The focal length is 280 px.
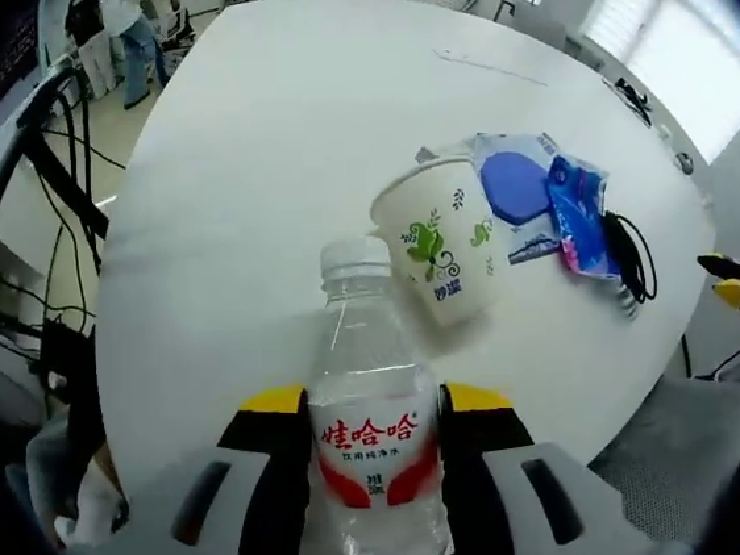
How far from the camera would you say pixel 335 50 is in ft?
1.042

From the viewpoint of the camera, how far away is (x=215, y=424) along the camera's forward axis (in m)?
0.136

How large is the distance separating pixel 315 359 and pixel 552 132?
1.435 feet

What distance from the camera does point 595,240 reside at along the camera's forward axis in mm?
212

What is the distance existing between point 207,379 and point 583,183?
377 mm

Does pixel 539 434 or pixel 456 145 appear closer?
pixel 539 434

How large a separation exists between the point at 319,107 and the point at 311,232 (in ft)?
0.521

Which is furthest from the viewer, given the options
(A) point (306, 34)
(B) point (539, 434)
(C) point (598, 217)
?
(A) point (306, 34)

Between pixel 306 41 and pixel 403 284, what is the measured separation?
43.8cm

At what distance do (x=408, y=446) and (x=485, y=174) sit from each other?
8.89 inches

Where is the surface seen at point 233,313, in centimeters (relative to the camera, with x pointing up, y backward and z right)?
(-2.4, -16.4, -8.8)

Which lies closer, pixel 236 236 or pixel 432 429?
pixel 432 429

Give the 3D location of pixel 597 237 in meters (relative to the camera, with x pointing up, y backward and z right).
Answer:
(0.038, -0.213, 0.232)

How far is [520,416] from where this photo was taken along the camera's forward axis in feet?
0.526

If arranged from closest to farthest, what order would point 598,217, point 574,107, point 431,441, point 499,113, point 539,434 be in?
point 431,441, point 539,434, point 598,217, point 499,113, point 574,107

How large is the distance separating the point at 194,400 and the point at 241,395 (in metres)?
0.035

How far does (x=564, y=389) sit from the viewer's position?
0.558ft

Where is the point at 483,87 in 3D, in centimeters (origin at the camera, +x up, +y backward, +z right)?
(29.1, -32.9, 17.5)

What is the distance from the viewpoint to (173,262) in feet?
0.556

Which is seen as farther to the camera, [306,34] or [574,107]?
[574,107]

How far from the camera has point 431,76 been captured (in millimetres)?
313

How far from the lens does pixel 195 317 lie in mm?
159

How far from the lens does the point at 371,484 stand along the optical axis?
0.079 meters
